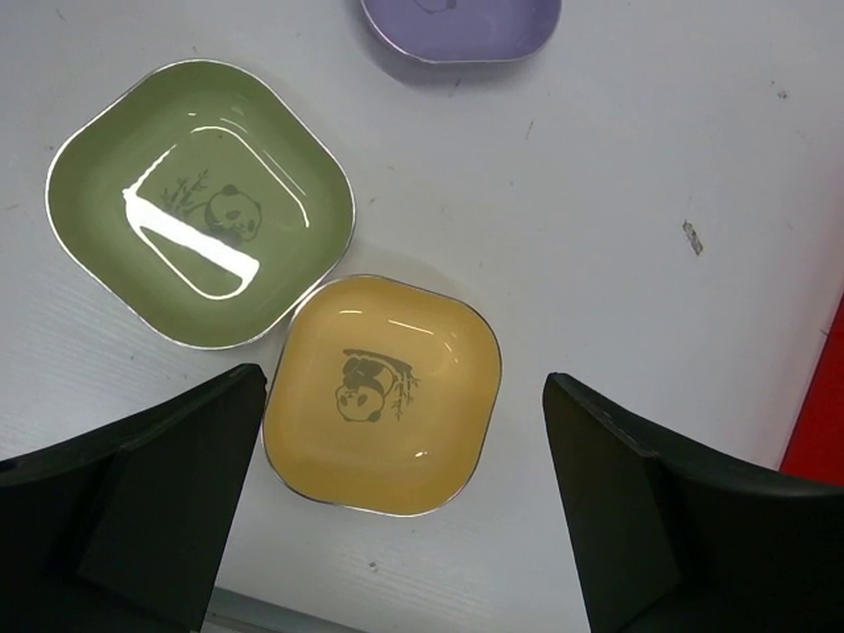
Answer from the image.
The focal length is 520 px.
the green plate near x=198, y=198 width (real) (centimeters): 14
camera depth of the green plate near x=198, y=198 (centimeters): 31
